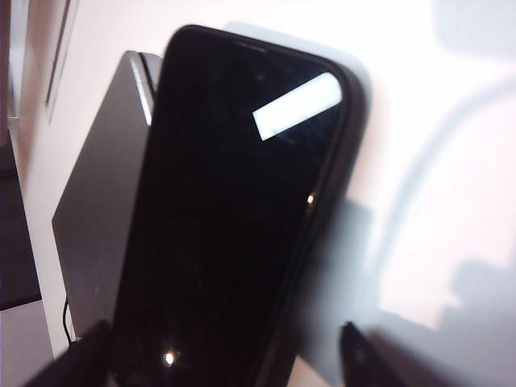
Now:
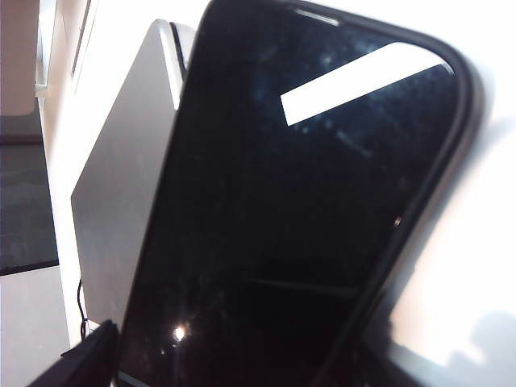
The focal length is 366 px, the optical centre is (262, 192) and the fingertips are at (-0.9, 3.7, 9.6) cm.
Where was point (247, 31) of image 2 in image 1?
[202, 57]
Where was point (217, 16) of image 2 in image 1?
[178, 47]
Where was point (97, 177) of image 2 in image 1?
[79, 196]
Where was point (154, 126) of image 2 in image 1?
[130, 141]
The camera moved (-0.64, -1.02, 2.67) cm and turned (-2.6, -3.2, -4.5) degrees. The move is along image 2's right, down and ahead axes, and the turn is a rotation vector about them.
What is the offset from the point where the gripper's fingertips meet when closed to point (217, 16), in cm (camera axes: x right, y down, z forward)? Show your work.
Same point in image 1: (178, 47)
Lens distortion: small
Without the rotation = (178, 47) rotated by (2.6, 3.2, 4.5) degrees = (210, 24)
Parallax in y = 24 − 16 = 8 px, too small to triangulate
Estimated depth ≈ 10.8 cm
Right of the camera = (x − centre x) × depth / focal length = (217 − 262) × 10.8 / 366 = -1.3 cm
Down from the camera = (y − centre y) × depth / focal length = (16 − 192) × 10.8 / 366 = -5.2 cm
Offset = (right, down, depth) − fingertips = (-1.3, -5.2, 10.8) − (-0.9, 3.7, 9.6) = (-0.4, -8.9, 1.2) cm
If I closed now, would that point be between the fingertips? no
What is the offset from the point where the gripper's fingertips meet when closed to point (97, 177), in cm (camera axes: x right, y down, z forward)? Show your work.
Same point in image 1: (79, 196)
Lens distortion: small
Without the rotation = (79, 196) rotated by (2.6, 3.2, 4.5) degrees = (105, 166)
Parallax in y = 166 − 177 = -11 px
Pixels from centre = 166 − 192 = -26 px
Depth = (focal length × move down − pixels from centre × move ahead) / parallax = (366 × (-1.02) − (-26) × 2.67) / (-11) = (-373.32 − (-69.42)) / (-11) = -303.9 / (-11) = 27.6 cm
Right of the camera = (x − centre x) × depth / focal length = (97 − 262) × 27.6 / 366 = -12.4 cm
Down from the camera = (y − centre y) × depth / focal length = (177 − 192) × 27.6 / 366 = -1.1 cm
Offset = (right, down, depth) − fingertips = (-12.4, -1.1, 27.6) − (-0.9, 3.7, 9.6) = (-11.5, -4.8, 18.0) cm
If I closed now, would that point be between the fingertips? no
